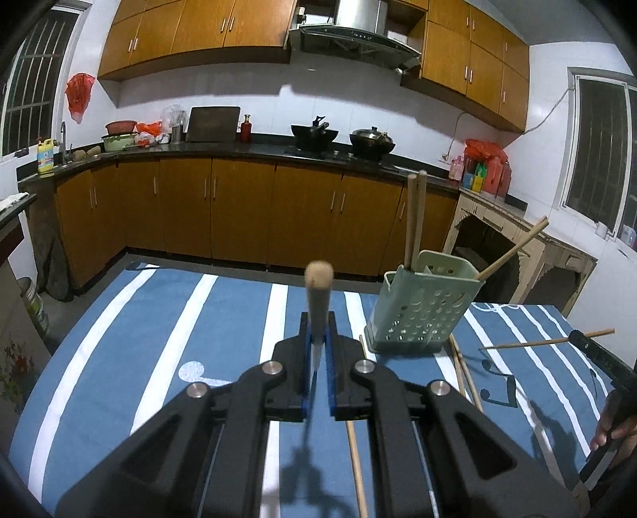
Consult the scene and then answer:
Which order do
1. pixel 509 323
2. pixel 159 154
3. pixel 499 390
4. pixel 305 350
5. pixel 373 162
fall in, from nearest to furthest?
pixel 305 350, pixel 499 390, pixel 509 323, pixel 159 154, pixel 373 162

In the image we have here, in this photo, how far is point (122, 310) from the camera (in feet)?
0.957

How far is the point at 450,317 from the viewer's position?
306mm

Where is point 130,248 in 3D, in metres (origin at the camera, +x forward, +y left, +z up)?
(1.494, 1.462, 0.087)

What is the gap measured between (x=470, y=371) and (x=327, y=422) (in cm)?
25.0

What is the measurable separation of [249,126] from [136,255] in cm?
130.8

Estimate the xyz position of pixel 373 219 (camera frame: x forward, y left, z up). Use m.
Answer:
(1.477, -0.342, 0.249)

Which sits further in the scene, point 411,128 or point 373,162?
point 411,128

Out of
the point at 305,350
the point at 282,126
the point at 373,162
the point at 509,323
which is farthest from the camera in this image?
the point at 282,126

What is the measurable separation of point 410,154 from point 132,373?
6.993ft

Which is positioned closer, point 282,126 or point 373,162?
point 373,162

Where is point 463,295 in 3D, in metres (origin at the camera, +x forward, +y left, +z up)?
(0.284, -0.195, -0.048)

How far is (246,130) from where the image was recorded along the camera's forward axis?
63.22 inches

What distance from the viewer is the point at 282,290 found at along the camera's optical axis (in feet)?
1.405

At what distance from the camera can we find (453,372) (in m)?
0.308

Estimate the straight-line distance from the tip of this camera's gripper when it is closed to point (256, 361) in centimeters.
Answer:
19.9

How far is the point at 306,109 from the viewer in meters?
1.611

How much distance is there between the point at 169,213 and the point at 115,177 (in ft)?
1.728

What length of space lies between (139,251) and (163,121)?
1078 millimetres

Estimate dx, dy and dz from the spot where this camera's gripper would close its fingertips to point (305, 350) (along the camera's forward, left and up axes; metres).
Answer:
(-0.040, 0.005, 0.000)

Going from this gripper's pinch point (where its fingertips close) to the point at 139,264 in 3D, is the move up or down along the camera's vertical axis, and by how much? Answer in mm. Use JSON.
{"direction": "up", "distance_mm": 26}

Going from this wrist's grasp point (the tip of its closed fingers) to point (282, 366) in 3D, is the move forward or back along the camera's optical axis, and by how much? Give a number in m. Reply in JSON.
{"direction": "back", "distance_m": 0.054}

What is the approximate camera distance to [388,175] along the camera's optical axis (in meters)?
1.345

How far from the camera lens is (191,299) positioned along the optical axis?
0.361 meters

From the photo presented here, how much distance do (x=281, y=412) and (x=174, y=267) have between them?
1.707 meters

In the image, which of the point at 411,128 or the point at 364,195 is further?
the point at 411,128

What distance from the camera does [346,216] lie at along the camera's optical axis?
1.459 metres
